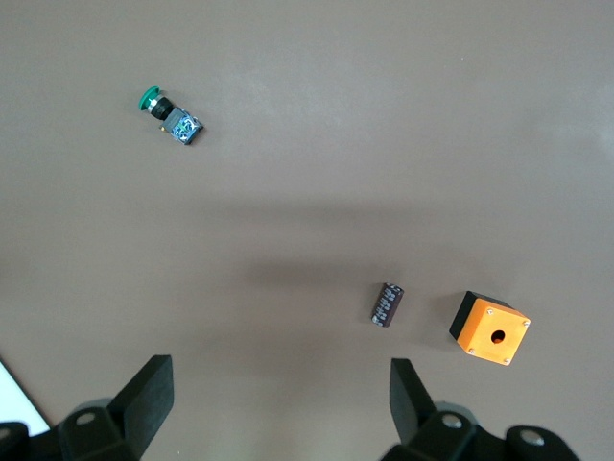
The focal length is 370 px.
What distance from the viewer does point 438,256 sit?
56.8cm

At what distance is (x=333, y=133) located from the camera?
0.521 m

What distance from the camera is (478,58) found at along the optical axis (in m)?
0.506

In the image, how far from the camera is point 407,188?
0.543m

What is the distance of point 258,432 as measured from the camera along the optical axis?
62.4cm

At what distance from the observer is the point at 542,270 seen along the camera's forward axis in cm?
57.9

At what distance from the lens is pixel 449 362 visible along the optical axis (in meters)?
0.608

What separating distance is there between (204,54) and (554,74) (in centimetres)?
48.3

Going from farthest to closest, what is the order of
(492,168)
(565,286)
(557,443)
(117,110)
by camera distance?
(565,286) → (492,168) → (117,110) → (557,443)

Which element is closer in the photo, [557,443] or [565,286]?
[557,443]

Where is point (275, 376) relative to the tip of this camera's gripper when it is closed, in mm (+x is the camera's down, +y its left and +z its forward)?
(174, 44, 438)

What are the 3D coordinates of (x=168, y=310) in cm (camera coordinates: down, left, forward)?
(12.1, 21.7, 57.0)

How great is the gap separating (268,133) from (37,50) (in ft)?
1.042

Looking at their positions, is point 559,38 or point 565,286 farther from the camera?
point 565,286

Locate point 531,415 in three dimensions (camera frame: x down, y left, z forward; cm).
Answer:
(31.8, -38.5, 63.8)

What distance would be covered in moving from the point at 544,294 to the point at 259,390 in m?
0.485

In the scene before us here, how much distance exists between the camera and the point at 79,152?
0.513 meters

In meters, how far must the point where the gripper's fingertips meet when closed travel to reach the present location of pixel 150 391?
0.057

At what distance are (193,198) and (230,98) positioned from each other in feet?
0.490

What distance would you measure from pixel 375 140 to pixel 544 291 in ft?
1.197

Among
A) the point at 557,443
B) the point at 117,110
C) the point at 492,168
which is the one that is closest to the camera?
the point at 557,443

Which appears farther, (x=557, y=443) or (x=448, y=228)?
(x=448, y=228)

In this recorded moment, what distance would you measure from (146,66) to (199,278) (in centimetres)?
30.3

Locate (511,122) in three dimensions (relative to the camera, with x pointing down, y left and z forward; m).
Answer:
(-0.157, -0.290, 0.527)

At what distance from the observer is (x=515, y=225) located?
0.561 metres

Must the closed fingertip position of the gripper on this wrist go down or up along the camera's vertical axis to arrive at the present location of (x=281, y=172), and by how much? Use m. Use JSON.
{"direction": "up", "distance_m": 0.145}

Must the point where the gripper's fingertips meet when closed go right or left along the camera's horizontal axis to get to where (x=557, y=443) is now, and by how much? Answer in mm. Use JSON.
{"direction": "right", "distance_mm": 75}
